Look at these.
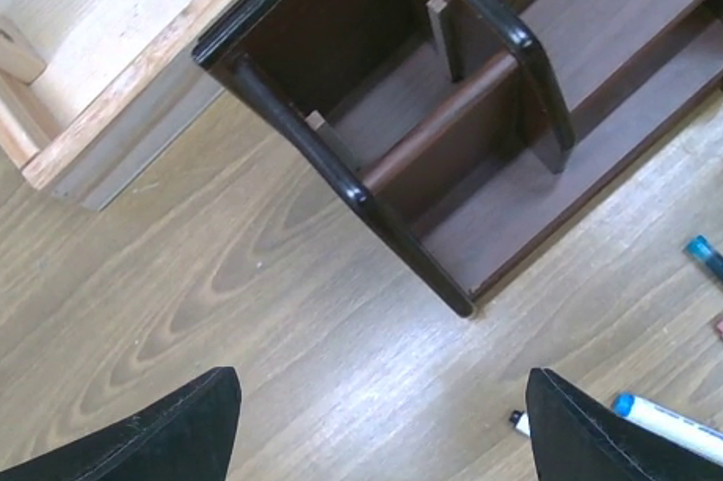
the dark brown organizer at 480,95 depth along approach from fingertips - 10.9 cm
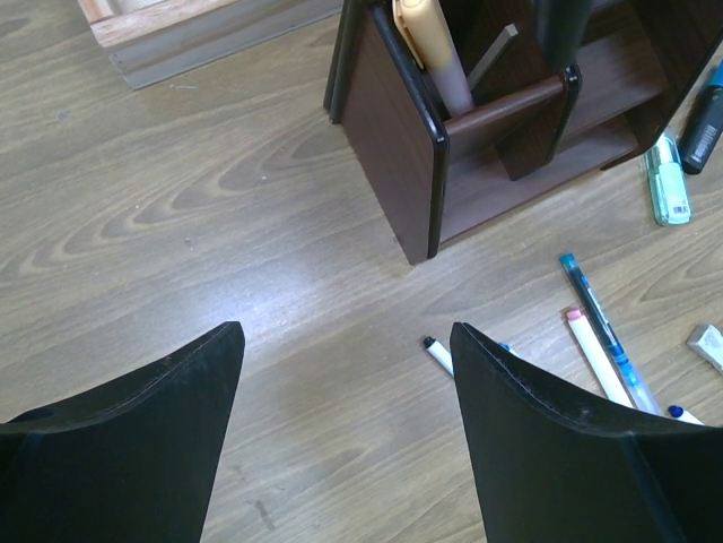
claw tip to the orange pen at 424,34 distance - 14.0 cm
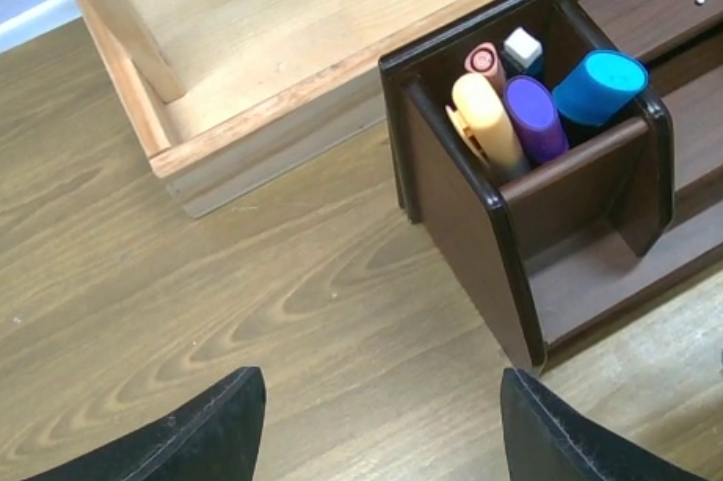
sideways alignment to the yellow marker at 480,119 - Right by 3.3 cm
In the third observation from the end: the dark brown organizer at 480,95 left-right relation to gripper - Right
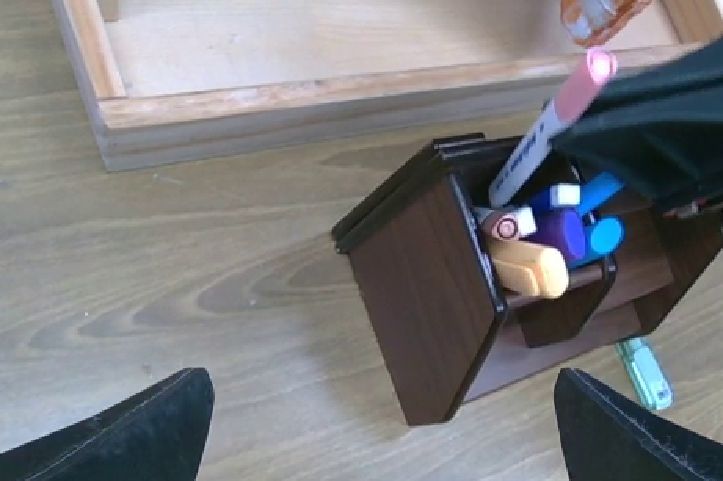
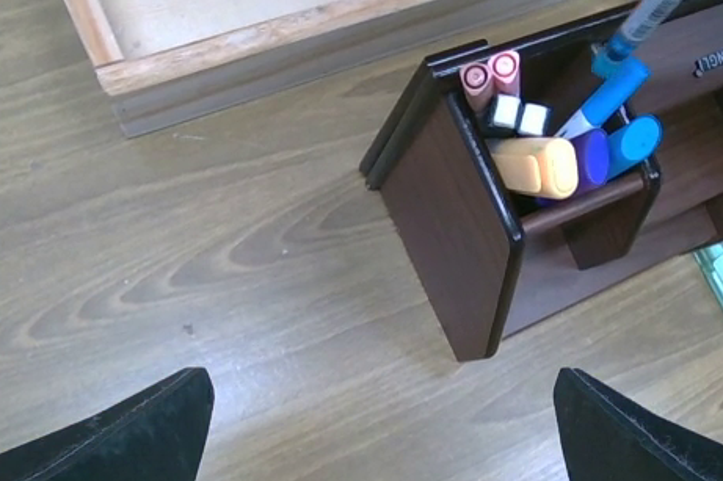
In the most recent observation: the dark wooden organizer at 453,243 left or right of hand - Right
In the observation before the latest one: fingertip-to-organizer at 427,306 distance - 18.5 cm
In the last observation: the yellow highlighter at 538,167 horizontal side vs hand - Right
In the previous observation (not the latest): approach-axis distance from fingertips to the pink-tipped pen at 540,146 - 14.1 cm
